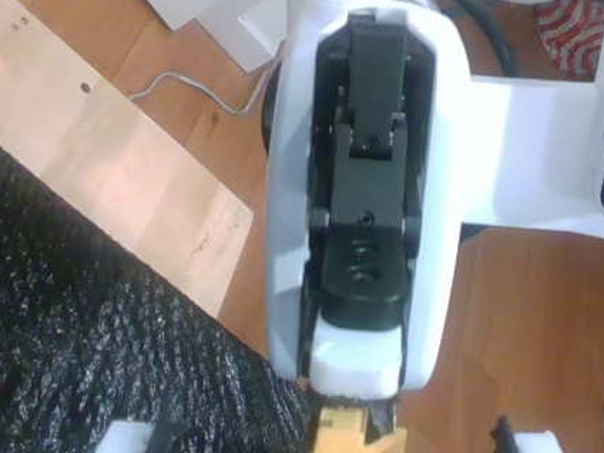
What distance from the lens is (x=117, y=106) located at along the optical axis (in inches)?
27.19

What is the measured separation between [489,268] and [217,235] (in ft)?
6.096

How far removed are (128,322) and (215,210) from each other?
234mm

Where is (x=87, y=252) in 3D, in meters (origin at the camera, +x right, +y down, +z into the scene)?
(-0.123, 0.015, 0.507)

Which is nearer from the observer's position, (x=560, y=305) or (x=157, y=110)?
(x=157, y=110)

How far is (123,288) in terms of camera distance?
0.518 m

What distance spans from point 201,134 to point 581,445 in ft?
5.067

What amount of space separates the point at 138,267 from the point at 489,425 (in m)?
1.887

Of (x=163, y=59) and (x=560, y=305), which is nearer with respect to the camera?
(x=163, y=59)

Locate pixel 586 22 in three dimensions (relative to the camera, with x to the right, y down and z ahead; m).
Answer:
(1.122, -0.807, 3.420)

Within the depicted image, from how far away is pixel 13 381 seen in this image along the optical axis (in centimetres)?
45.3

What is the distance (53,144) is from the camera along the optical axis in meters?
0.636

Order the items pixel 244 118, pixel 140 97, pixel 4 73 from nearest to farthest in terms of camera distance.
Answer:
pixel 4 73 → pixel 140 97 → pixel 244 118

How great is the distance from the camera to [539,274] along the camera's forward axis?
2.697 meters

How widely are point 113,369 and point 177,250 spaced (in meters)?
0.201

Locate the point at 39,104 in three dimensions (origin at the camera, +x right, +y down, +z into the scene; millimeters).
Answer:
(-188, -87, 637)

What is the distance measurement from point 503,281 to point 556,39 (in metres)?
1.423

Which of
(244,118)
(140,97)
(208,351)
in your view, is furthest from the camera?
(244,118)

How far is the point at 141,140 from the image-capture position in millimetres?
699

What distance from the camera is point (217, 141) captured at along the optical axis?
1915 mm

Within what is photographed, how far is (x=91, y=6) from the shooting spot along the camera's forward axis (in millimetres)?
1751

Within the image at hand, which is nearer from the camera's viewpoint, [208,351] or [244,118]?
[208,351]

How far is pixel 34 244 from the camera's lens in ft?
1.584
